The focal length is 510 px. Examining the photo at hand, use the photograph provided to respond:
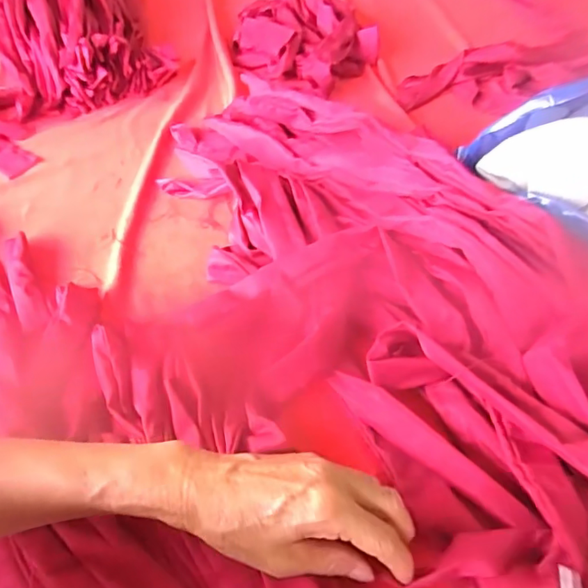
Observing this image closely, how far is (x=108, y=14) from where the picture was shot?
0.731 m

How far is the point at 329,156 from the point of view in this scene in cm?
54.4

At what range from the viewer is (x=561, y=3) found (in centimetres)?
84.7

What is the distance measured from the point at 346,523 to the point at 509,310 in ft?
0.731

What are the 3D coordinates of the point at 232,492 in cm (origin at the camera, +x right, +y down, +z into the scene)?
(-3.5, 11.3, 27.3)

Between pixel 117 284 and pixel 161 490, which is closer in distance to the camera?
pixel 161 490

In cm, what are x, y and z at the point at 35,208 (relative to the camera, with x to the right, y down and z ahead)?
(-28.5, -9.1, 55.4)

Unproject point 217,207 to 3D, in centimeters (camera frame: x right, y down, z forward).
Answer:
(-8.3, -8.9, 55.1)

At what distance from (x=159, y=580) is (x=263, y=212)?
1.056 feet

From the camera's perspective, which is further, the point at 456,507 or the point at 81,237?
the point at 81,237

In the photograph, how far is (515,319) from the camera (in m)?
0.395

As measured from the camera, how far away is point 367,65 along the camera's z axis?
71.5cm

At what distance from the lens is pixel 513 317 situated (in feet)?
1.301

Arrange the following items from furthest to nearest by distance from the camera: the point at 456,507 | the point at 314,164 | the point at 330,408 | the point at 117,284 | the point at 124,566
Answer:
the point at 314,164, the point at 117,284, the point at 330,408, the point at 456,507, the point at 124,566

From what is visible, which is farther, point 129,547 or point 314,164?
point 314,164

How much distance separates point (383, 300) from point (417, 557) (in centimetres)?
19.6

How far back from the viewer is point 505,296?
1.335ft

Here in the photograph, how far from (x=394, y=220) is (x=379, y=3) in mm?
555

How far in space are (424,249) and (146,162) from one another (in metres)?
0.335

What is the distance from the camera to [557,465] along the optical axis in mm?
340

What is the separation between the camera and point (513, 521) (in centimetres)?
32.3

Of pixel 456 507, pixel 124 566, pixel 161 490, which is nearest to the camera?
pixel 161 490

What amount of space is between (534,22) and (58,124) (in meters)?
0.683
